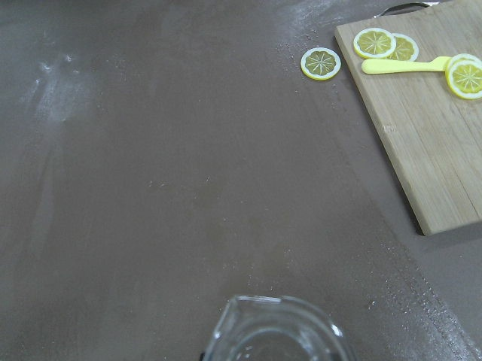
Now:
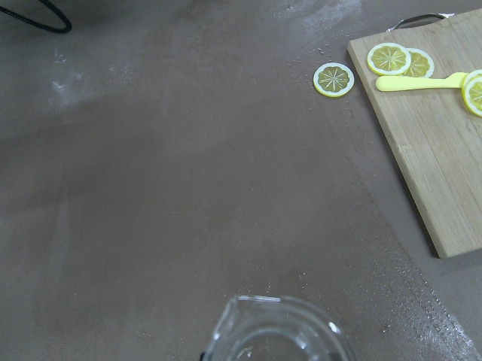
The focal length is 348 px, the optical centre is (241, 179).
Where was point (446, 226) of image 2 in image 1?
[431, 203]
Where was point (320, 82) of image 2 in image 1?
[307, 65]
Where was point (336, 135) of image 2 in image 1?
[322, 117]
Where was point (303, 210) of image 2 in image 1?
[289, 188]
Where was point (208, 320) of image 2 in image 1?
[192, 295]
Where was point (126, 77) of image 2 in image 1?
[115, 59]
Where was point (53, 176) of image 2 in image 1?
[38, 154]
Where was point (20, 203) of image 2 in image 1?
[3, 180]
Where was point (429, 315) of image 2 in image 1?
[414, 291]
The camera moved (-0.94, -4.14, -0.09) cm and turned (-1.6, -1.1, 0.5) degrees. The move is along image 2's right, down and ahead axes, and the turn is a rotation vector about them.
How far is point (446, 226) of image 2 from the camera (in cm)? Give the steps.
In image 1: (431, 203)
Lens distortion: small
Corrected for the turn = (431, 203) rotated by (1.6, 1.1, -0.5) degrees = (440, 192)
Parallax in y = 192 - 226 = -34 px
Pixels from centre = 192 - 179 = 13 px
Depth = (focal length · move down - pixels from centre · move ahead) / parallax = (348 · (-4.14) - 13 · (-0.09)) / (-34) = (-1440.72 - (-1.17)) / (-34) = -1439.55 / (-34) = 42.3 cm
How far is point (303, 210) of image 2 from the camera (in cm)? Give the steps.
In image 1: (289, 188)
Lens distortion: small
Corrected for the turn = (289, 188) rotated by (1.6, 1.1, -0.5) degrees = (296, 178)
Parallax in y = 178 - 210 = -32 px
Pixels from centre = 178 - 179 = -1 px
Depth = (focal length · move down - pixels from centre · move ahead) / parallax = (348 · (-4.14) - (-1) · (-0.09)) / (-32) = (-1440.72 - 0.09) / (-32) = -1440.81 / (-32) = 45.0 cm
